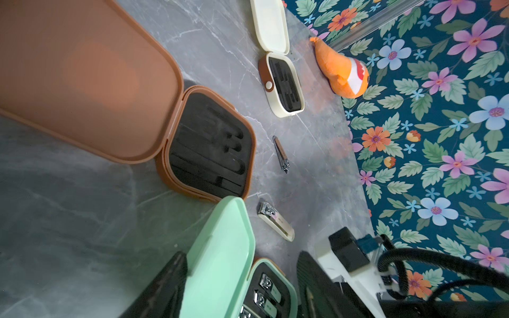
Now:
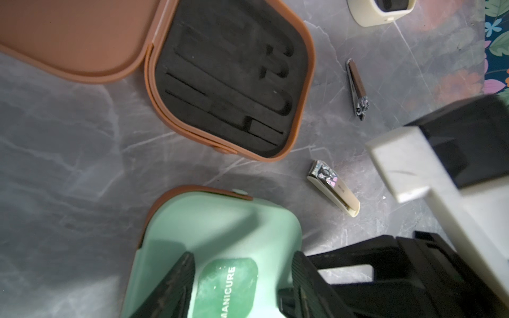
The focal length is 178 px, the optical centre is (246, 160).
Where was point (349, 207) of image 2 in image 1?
[287, 234]
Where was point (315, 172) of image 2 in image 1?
[263, 211]
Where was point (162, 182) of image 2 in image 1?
[163, 227]
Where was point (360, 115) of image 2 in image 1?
[285, 170]
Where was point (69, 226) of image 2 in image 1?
[94, 269]
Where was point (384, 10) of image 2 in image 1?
[289, 110]
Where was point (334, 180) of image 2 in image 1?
[275, 215]
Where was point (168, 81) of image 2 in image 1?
[173, 158]
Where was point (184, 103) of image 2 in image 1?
[183, 171]
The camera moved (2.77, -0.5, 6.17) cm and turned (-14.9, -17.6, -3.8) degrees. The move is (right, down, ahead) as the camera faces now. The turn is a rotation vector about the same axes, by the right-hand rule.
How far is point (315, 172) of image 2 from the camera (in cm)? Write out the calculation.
Match in image 1: (263, 211)
Lens distortion: small
With the camera's turn undone = (263, 211) rotated by (14.9, 17.6, 3.8) degrees = (318, 168)
Disparity in y = 168 - 172 = -4 px, too small to triangulate
Estimated depth ~ 14.8 cm
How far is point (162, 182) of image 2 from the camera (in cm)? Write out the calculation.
Match in image 1: (163, 227)
Lens distortion: small
With the camera's turn undone = (163, 227) rotated by (14.9, 17.6, 3.8) degrees = (224, 171)
Disparity in x = 224 - 162 = 62 px
Pixels from centre = 224 - 246 = -22 px
Depth = (focal length * move right - pixels from centre * move ahead) / disparity = (178 * 2.77 - (-22) * 6.17) / 62 = (493.06 - (-135.74)) / 62 = 628.8 / 62 = 10.1 cm
